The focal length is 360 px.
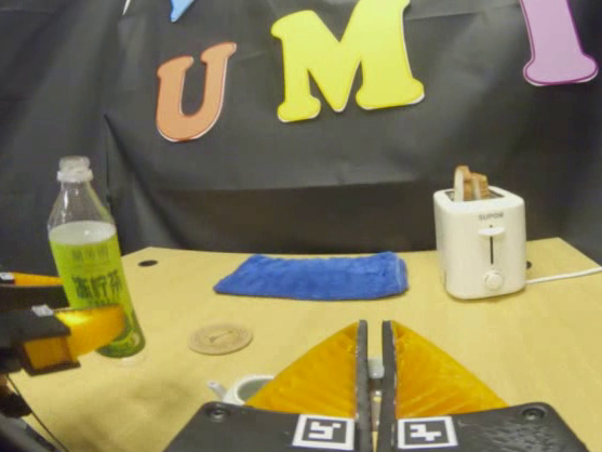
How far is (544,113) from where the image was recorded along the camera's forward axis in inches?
19.37

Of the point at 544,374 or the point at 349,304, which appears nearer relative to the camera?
the point at 544,374

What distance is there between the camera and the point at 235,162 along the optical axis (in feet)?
2.856

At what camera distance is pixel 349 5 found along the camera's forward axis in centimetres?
65.6

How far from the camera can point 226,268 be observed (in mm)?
779

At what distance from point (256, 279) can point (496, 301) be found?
1.383 ft

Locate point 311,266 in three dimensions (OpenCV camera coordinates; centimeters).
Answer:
(1.9, 9.1, 67.5)

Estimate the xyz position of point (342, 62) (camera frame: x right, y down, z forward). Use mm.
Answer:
(79, -417, 693)

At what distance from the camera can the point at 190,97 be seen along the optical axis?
0.932m

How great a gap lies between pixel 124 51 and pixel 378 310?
1.370 metres

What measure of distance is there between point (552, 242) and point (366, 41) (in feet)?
2.140

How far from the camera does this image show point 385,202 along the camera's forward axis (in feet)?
2.311

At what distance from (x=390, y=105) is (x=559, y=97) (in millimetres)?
352

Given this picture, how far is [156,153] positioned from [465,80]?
0.904m

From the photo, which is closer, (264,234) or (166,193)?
(264,234)

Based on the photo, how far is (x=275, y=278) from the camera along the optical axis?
25.28 inches

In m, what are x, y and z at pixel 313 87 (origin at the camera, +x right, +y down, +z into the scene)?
(0.019, -0.362, 0.740)

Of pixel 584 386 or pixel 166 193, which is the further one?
pixel 166 193

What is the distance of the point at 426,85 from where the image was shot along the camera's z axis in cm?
60.9

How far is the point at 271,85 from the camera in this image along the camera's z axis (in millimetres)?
792

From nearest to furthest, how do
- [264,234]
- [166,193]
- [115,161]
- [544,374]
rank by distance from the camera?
[544,374], [264,234], [166,193], [115,161]

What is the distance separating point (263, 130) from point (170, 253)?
0.489 m

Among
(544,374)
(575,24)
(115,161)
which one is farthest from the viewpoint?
(115,161)
